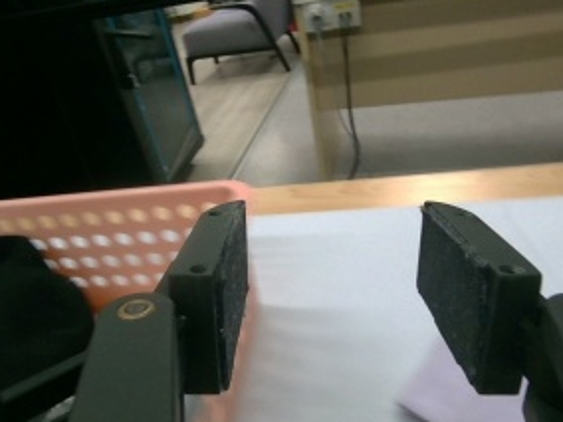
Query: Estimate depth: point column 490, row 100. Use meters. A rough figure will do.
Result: 2.1 meters.
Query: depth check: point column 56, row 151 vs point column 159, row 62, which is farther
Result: Point column 159, row 62.
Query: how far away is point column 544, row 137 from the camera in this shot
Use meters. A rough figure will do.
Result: 1.7 meters.
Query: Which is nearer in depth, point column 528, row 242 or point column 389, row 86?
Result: Point column 528, row 242.
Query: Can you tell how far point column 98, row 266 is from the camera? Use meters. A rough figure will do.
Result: 0.3 meters.
